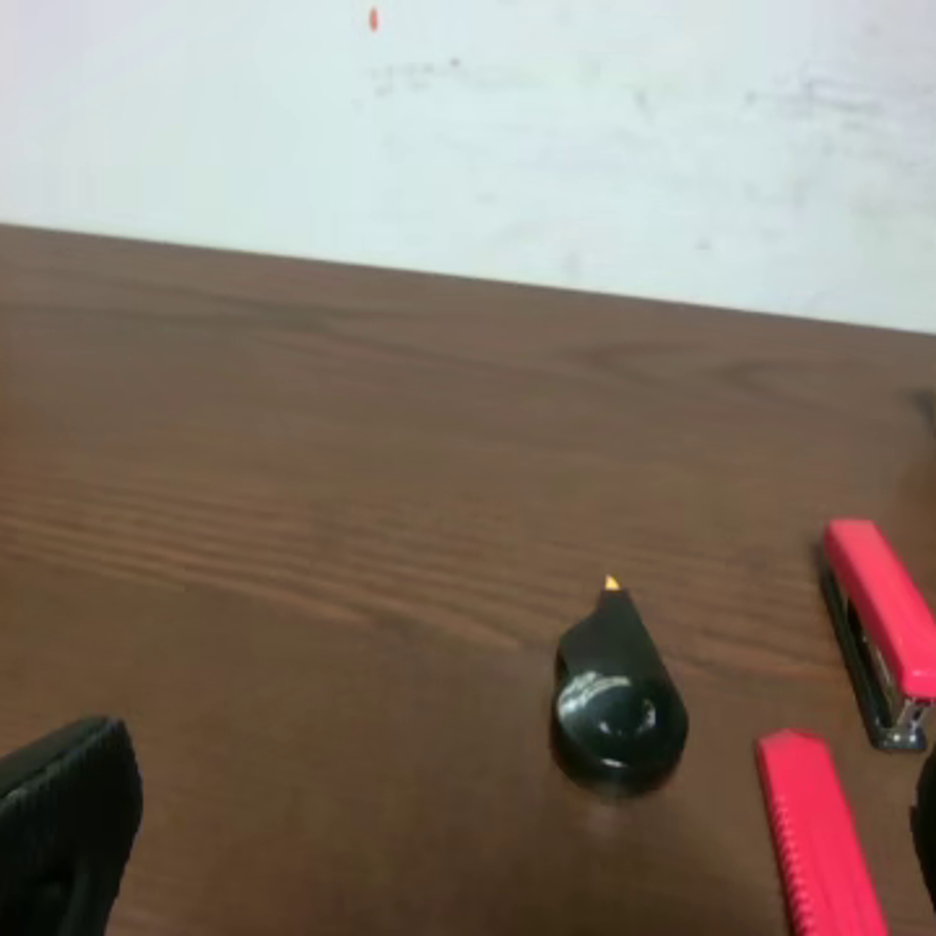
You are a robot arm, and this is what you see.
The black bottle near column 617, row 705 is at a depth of 27.9 centimeters.
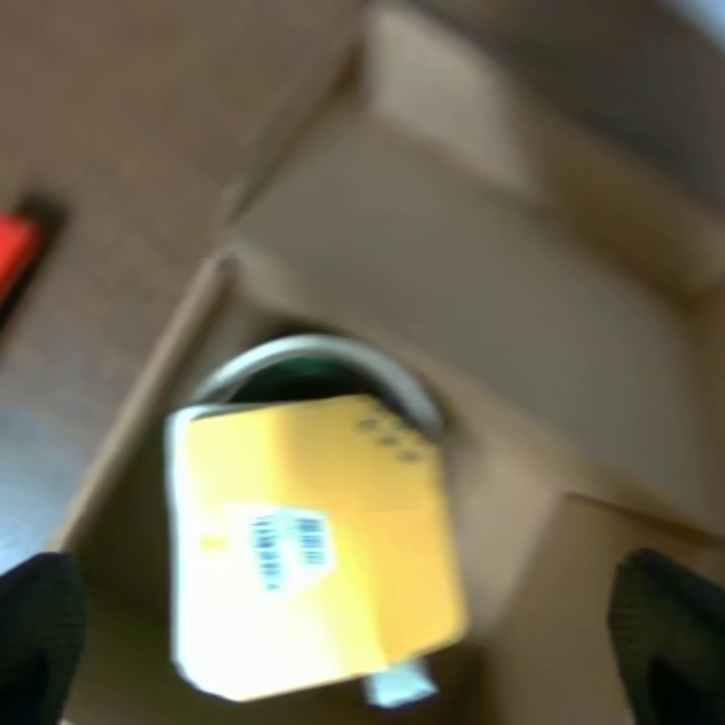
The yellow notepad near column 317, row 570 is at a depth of 19.1 centimeters.
